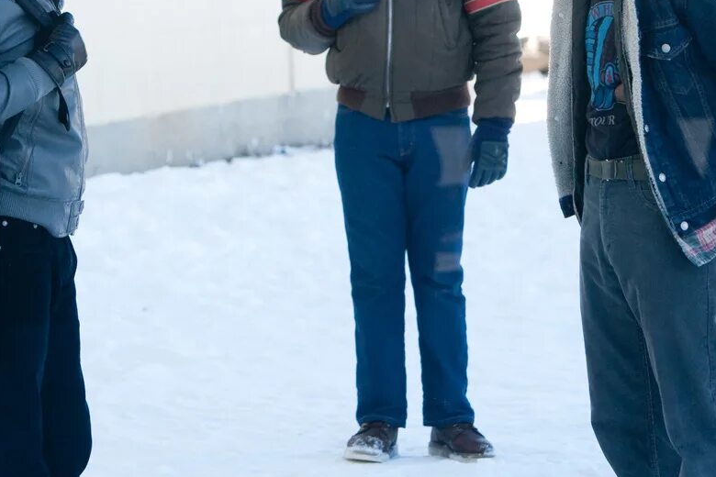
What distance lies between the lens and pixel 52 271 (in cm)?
682

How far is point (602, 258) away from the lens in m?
7.18

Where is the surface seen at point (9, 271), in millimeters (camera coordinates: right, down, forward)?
(-674, 65, 6607)

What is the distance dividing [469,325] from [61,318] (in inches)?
345

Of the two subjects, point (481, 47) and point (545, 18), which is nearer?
point (481, 47)

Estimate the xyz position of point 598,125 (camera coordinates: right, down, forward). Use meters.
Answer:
(0.51, -0.24, 7.19)

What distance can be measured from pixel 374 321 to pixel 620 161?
3930mm

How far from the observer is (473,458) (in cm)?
1086

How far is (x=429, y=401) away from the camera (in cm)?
1098

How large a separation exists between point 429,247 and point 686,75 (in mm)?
4100

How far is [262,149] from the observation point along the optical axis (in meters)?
25.3

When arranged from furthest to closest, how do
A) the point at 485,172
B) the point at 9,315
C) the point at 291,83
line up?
the point at 291,83 → the point at 485,172 → the point at 9,315

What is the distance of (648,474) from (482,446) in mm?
3596

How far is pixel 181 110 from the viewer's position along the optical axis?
2372 cm

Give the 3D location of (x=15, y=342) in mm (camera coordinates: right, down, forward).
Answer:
(-663, 201, 6610)

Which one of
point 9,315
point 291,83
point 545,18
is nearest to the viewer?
point 9,315

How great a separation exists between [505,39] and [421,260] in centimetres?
75

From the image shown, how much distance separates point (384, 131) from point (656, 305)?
3.98 meters

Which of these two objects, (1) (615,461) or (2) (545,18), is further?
(2) (545,18)

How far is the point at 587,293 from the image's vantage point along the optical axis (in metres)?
7.36

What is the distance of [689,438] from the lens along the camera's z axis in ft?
22.4

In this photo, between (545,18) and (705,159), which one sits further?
(545,18)

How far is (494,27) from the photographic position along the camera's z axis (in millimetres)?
10762
